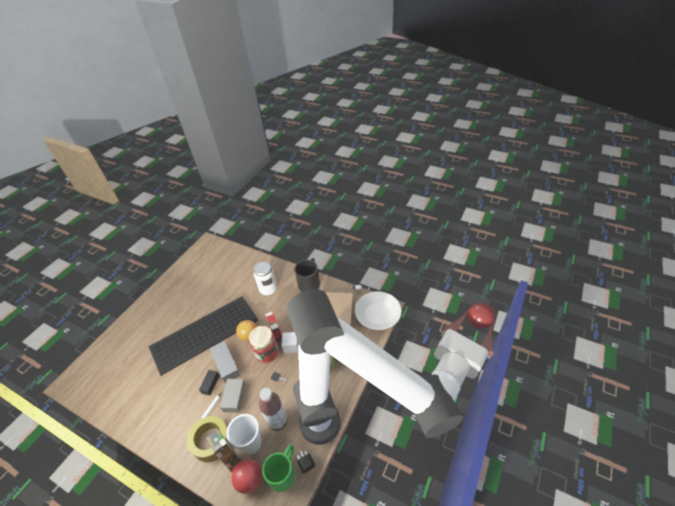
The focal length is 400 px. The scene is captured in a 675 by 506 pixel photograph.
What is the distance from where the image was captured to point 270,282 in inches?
58.32

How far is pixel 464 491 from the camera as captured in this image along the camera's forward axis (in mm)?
799

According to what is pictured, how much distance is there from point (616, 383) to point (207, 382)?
178.8 centimetres

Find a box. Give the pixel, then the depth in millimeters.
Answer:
(223, 449), 996 millimeters

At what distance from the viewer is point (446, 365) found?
0.927m

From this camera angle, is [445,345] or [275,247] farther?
[275,247]

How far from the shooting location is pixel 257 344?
1250mm

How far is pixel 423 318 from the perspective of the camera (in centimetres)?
215.3

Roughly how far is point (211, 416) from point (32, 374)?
1504 mm

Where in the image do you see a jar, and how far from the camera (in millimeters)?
[265,277], 1452 millimeters

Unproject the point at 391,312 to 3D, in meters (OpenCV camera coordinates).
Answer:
(0.192, 0.210, 1.428)

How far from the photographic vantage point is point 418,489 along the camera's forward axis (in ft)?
5.269

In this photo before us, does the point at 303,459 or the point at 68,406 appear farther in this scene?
the point at 68,406

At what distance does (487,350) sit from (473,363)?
5.7 centimetres

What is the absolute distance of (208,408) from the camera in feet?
4.028

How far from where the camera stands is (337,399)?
4.038ft

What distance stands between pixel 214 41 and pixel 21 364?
2075 mm

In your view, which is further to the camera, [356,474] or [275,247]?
[275,247]

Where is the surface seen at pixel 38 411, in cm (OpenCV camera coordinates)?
(-69.7, 36.8, 94.2)

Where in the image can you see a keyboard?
(200,335)
